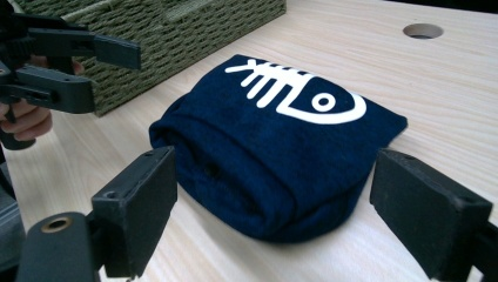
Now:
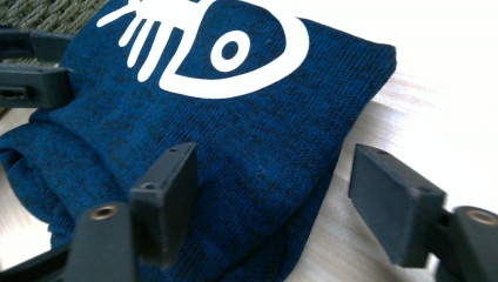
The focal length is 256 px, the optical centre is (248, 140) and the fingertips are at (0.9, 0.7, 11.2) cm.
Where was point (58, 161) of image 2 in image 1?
[210, 139]
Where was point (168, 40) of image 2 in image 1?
[281, 89]
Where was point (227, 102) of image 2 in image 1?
[320, 125]
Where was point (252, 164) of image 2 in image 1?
[336, 155]
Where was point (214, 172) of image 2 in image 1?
[313, 156]
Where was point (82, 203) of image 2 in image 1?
[235, 162]
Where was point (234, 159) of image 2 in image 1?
[324, 151]
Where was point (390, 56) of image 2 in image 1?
[405, 121]
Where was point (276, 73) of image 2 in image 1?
[349, 117]
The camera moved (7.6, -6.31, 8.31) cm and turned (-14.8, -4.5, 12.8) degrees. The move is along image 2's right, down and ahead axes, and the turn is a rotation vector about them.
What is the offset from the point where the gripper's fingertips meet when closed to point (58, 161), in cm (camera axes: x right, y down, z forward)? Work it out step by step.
Same point in image 1: (210, 139)
Lens distortion: small
Corrected for the turn = (210, 139) rotated by (14.8, 4.5, -12.8) degrees = (223, 79)
Disparity in x = 223 - 58 = 165 px
Pixels from centre = 223 - 248 = -25 px
Depth = (focal length * move right - pixels from centre * move ahead) / disparity = (256 * 7.6 - (-25) * 8.31) / 165 = (1945.6 - (-207.75)) / 165 = 2153.35 / 165 = 13.1 cm
Right of the camera ≈ -9.9 cm
Down from the camera ≈ 1.1 cm
From the fingertips = (right, down, depth) - fingertips = (-9.9, 1.1, 13.1) - (0.9, 0.7, 11.2) = (-10.8, 0.4, 1.9) cm
Between the fingers? no
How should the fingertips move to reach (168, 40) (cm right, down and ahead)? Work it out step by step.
Same point in image 1: (281, 89)
Lens distortion: small
Corrected for the turn = (281, 89) rotated by (14.8, 4.5, -12.8) degrees = (284, 5)
Disparity in x = 284 - 168 = 116 px
Pixels from centre = 284 - 248 = 36 px
Depth = (focal length * move right - pixels from centre * move ahead) / disparity = (256 * 7.6 - 36 * 8.31) / 116 = (1945.6 - 299.16) / 116 = 1646.44 / 116 = 14.2 cm
Right of the camera = (x - centre x) * depth / focal length = (168 - 248) * 14.2 / 256 = -4.4 cm
Down from the camera = (y - centre y) * depth / focal length = (40 - 140) * 14.2 / 256 = -5.5 cm
From the fingertips = (right, down, depth) - fingertips = (-4.4, -5.5, 14.2) - (0.9, 0.7, 11.2) = (-5.3, -6.2, 3.0) cm
Between the fingers? no
